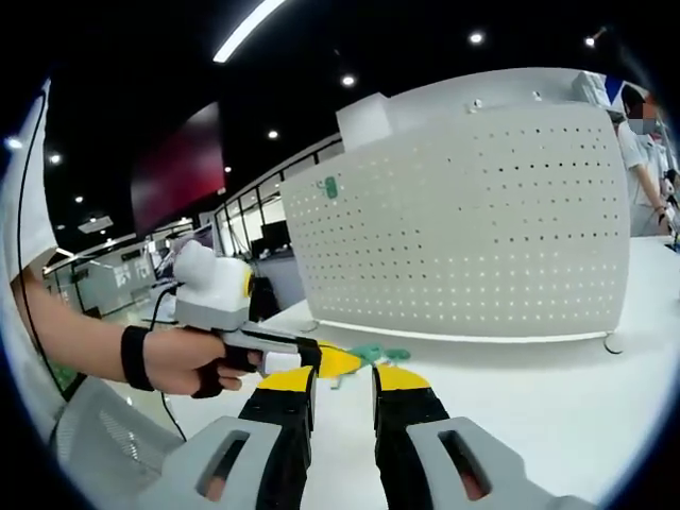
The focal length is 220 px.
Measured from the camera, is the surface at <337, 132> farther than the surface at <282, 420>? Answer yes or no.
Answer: Yes
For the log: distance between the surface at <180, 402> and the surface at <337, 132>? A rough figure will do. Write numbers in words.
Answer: Four hundred twenty centimetres
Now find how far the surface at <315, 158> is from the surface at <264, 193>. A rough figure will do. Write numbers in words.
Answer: One hundred sixty-eight centimetres
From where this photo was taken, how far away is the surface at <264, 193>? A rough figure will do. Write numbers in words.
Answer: Four hundred eighty-nine centimetres
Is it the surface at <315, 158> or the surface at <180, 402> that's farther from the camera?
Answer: The surface at <315, 158>
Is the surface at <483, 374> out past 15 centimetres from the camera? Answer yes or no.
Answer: Yes
